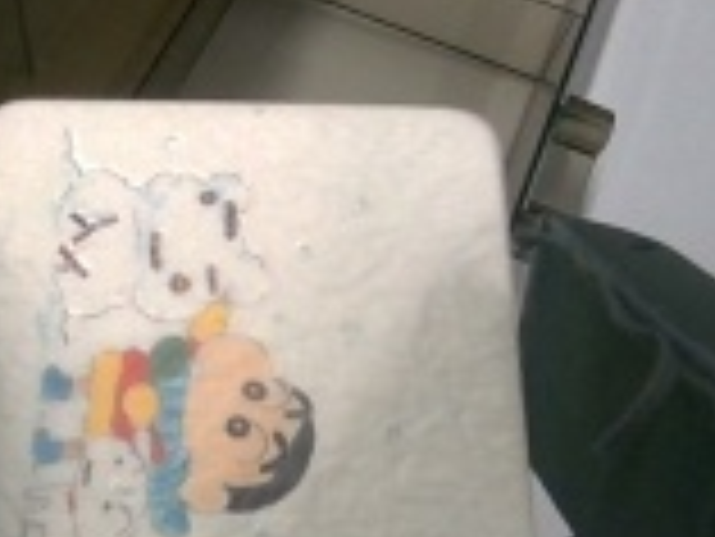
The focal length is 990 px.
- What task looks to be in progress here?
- No clear task is visible, just a close view of a pale panel with cartoon prints on it.
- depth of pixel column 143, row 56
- 18.9 centimeters
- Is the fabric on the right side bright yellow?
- No, it's a dark green or blackish color.
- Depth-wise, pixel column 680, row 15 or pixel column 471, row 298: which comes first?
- Pixel column 471, row 298
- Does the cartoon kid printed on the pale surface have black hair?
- Yes, black hair
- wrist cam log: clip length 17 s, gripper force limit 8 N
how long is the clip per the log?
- 17 s
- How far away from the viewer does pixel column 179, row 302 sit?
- 9.4 centimeters
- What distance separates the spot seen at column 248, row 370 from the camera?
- 9.2 centimeters
